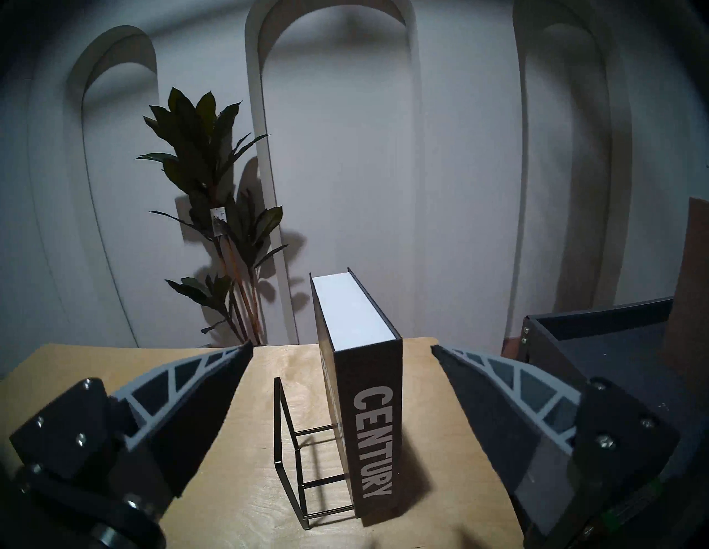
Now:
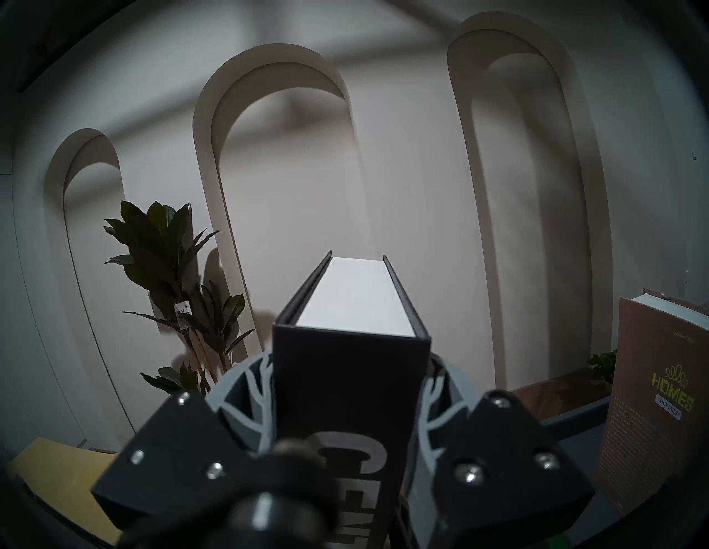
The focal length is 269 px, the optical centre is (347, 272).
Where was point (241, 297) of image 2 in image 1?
[278, 210]
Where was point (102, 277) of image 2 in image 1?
[122, 182]
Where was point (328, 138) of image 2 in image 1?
[383, 60]
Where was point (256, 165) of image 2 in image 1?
[303, 77]
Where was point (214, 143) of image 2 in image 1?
[260, 49]
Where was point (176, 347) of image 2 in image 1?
[200, 259]
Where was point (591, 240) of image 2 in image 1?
[610, 210]
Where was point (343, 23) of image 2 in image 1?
out of view
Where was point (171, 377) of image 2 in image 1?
[197, 286]
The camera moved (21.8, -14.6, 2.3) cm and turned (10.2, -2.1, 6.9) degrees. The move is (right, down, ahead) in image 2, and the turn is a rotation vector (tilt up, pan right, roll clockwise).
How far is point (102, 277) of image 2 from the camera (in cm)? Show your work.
In image 1: (122, 182)
Lens distortion: too large to triangulate
Estimated depth ≈ 157.2 cm
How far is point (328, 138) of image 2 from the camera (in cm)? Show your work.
In image 1: (383, 60)
Lens distortion: too large to triangulate
Estimated depth ≈ 139.9 cm
